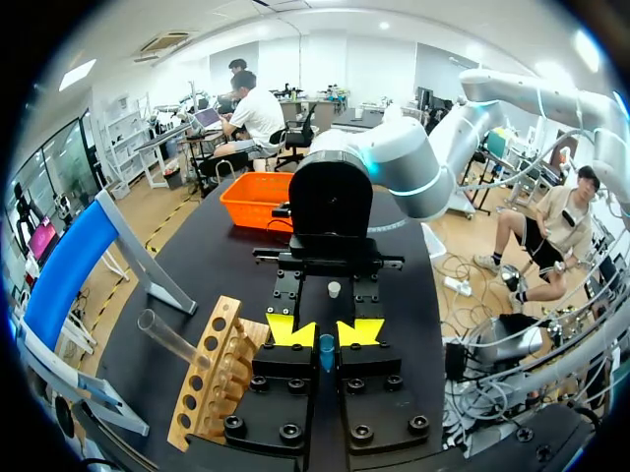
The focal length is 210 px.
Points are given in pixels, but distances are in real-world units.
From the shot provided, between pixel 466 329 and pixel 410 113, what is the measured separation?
14.119 ft

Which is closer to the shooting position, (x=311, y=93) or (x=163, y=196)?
(x=163, y=196)

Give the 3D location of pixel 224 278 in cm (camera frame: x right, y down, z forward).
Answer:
(-20.8, 6.8, 39.7)

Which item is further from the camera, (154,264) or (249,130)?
(249,130)

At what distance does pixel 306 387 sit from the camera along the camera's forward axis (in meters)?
0.070

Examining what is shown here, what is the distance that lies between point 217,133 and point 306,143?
99.4 centimetres

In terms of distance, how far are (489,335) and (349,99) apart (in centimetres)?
493.0

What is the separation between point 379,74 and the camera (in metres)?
3.351

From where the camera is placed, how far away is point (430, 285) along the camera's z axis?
39.4cm

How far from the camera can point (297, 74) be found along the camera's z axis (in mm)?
3603

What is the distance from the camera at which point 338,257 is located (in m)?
0.185

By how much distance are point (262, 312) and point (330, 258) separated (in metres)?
0.229

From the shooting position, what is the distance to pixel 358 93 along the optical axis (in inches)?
148.03

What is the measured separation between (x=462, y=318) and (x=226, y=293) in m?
1.363

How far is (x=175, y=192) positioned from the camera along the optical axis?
2.223m

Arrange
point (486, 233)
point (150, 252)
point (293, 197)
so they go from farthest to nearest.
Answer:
point (486, 233) → point (150, 252) → point (293, 197)

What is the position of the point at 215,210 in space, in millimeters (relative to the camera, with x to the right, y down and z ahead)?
(-334, -107, 568)

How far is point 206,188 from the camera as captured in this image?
2.059 metres

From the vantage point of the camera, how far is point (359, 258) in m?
0.185

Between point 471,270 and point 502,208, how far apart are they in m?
1.737

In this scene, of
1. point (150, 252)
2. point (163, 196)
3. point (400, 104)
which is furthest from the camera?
point (400, 104)

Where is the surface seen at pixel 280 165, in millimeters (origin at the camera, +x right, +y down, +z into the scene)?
(-557, -997, 2416)

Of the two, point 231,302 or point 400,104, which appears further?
point 400,104
